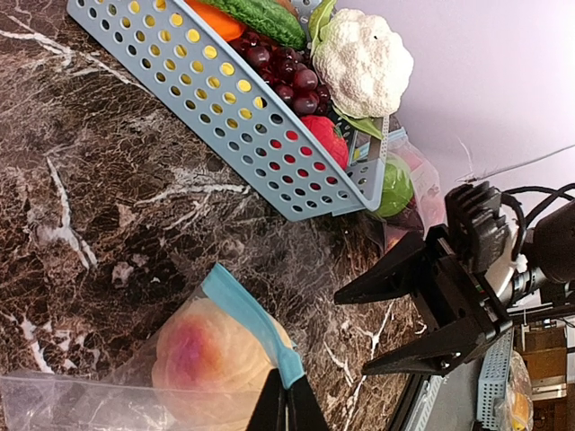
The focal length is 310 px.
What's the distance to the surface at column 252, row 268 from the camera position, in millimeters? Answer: Close to 236 mm.
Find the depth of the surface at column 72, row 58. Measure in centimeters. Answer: I'd say 16.3 cm.
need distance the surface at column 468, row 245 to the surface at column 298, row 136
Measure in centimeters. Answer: It comes to 12.2 cm.
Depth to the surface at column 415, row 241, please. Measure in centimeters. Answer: I'd estimate 21.5 cm.
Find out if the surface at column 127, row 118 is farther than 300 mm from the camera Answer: no
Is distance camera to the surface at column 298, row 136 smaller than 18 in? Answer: yes
